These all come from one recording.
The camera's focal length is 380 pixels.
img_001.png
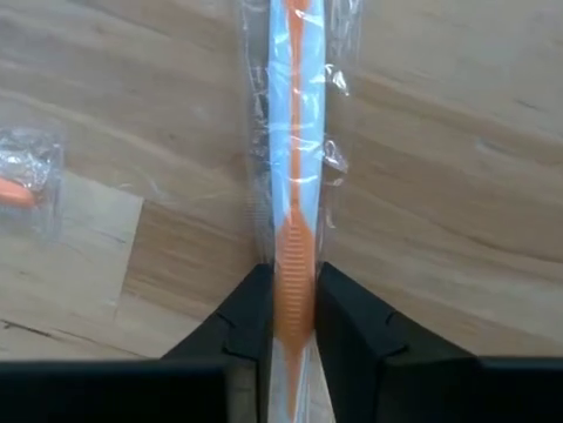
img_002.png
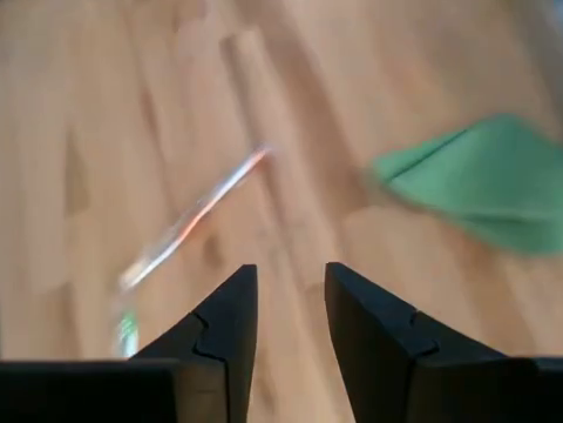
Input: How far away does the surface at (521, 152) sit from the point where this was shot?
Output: The camera is 12.4 in from the surface at (521, 152).
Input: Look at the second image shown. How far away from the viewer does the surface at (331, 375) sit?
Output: Approximately 12.4 in.
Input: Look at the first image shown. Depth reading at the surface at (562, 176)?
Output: It's roughly 3.8 in from the lens.
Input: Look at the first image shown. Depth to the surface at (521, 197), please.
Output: 3.8 in from the camera.
